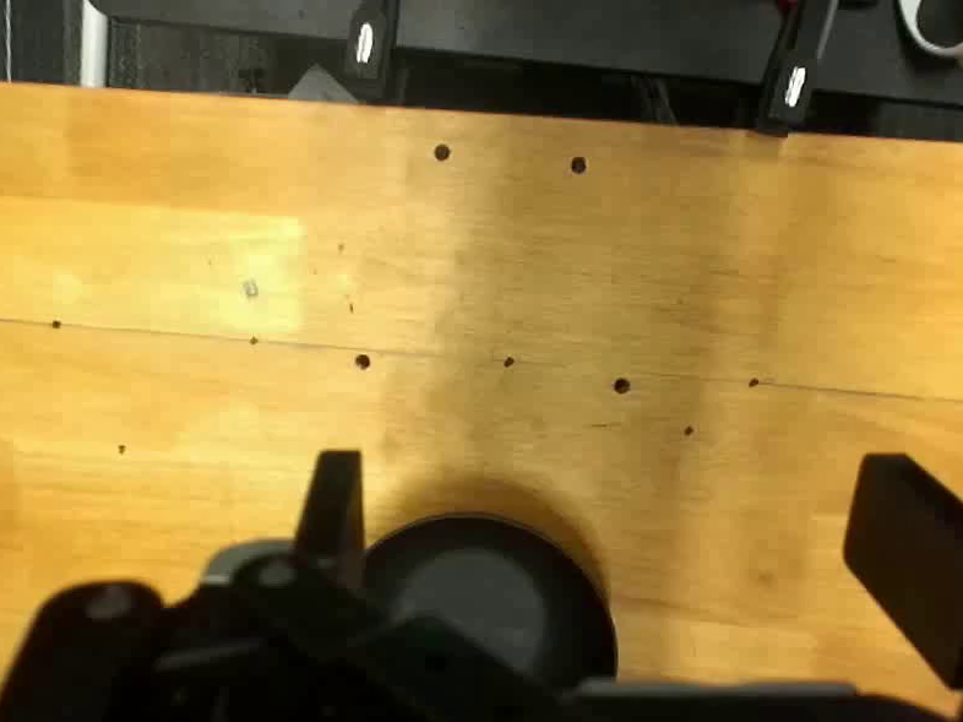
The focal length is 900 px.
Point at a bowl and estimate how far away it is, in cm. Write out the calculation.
Position in the image: (505, 601)
Opposite edges: (382, 538), (616, 641)
Size in the image = √((616 − 382)² + (641 − 538)²) = 256 px
True size ≈ 15.2 cm
Distance = focal length × true size ÷ size in the image = 900 × 15.2 ÷ 256 = 53.4 cm
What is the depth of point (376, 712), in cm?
9.0
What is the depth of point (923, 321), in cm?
52.0
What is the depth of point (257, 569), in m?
0.114
